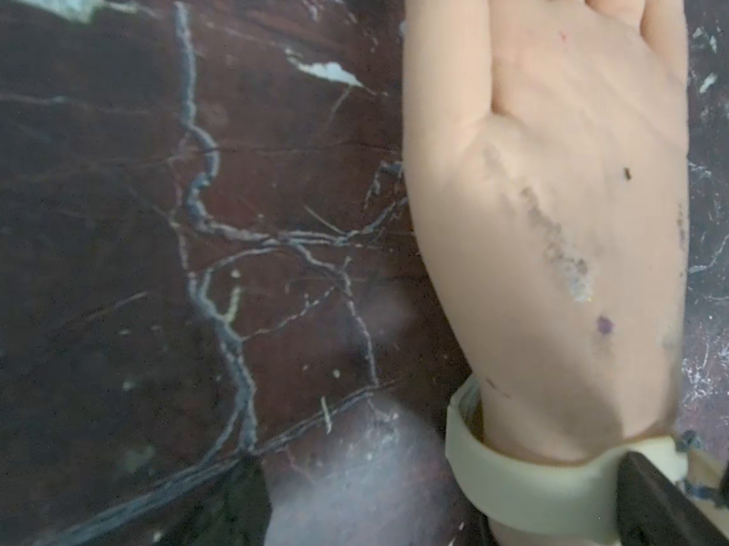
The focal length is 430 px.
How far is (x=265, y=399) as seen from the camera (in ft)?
0.366

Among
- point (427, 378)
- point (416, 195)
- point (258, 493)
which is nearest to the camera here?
point (416, 195)

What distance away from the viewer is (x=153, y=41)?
0.092m

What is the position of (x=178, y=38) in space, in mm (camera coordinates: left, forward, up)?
(37, 93, 46)

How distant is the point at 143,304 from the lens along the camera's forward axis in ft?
0.330

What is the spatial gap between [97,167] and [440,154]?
0.068 m

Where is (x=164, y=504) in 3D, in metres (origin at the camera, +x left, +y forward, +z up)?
(0.043, 0.109, -0.047)

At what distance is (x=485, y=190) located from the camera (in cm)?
7.2

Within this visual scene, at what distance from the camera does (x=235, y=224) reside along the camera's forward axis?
102 millimetres

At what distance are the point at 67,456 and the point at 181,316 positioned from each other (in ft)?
0.106

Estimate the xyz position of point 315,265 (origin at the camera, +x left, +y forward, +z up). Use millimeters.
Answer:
(11, 109, 2)

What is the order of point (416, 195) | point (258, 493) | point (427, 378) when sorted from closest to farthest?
point (416, 195) < point (258, 493) < point (427, 378)

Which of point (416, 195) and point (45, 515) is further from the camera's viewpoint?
point (45, 515)

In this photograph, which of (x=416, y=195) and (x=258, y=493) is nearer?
(x=416, y=195)

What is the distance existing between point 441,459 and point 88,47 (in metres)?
0.126

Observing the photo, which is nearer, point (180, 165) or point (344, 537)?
point (180, 165)

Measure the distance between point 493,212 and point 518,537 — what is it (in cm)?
7.4

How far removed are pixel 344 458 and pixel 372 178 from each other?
0.069 m

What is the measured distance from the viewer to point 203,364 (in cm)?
10.6

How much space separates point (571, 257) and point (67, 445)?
0.106 m

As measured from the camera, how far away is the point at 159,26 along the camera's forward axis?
0.091m

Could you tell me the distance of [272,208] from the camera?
104 mm

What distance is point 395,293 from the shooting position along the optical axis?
4.58 inches
